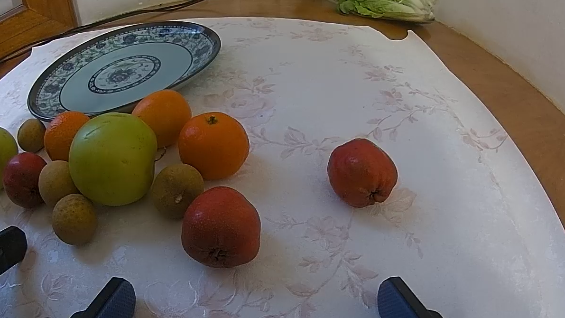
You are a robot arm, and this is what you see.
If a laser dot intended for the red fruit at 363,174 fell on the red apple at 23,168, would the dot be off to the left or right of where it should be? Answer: Left
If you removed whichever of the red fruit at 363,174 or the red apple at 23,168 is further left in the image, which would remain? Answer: The red fruit
